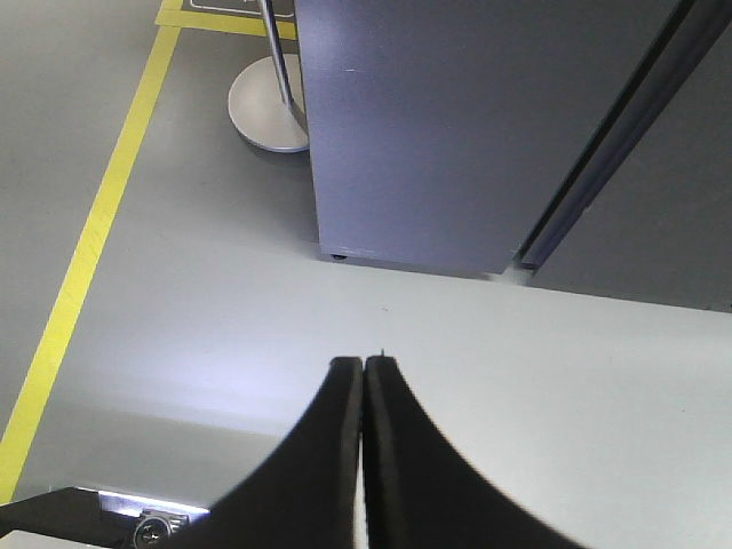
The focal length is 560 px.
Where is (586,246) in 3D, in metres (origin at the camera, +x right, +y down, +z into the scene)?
(0.377, -0.024, 0.970)

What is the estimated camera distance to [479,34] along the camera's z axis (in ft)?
1.95

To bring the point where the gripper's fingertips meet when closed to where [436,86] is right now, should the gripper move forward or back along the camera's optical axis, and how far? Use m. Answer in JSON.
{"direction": "forward", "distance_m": 0.546}

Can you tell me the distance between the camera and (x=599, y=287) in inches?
43.65

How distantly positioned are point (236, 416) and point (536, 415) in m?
0.55

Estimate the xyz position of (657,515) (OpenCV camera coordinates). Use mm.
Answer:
(498, 436, 976)

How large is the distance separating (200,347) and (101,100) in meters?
0.67

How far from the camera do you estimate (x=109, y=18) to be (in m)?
1.43

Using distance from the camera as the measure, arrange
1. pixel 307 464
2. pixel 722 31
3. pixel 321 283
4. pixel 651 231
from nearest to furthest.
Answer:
pixel 307 464
pixel 722 31
pixel 651 231
pixel 321 283

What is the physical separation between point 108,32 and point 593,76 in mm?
1240

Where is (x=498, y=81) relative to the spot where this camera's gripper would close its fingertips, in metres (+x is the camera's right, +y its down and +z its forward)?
(0.152, -0.235, 0.530)

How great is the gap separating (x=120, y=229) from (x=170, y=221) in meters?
0.10

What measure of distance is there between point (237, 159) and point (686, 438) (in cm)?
104.6

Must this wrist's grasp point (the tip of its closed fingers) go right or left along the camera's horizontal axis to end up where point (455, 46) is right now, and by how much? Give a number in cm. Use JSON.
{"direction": "right", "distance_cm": 9.7}

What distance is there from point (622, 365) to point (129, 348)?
0.94 meters

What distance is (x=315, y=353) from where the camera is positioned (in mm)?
1089

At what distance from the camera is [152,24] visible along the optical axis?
142.2 centimetres

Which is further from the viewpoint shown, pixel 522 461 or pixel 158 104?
pixel 158 104

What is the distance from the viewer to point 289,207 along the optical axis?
1214 millimetres

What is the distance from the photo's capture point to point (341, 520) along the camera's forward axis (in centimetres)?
6.4

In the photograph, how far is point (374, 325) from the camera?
1.11 m

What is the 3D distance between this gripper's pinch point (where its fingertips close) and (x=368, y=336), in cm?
98.7

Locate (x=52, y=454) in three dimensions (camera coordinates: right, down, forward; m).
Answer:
(-0.554, 0.344, 1.010)

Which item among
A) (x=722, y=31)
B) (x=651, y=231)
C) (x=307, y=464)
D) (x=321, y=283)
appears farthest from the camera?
(x=321, y=283)

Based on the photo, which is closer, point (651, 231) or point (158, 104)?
point (651, 231)

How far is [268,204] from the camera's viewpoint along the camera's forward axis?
3.996 ft

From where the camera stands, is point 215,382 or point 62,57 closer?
point 215,382
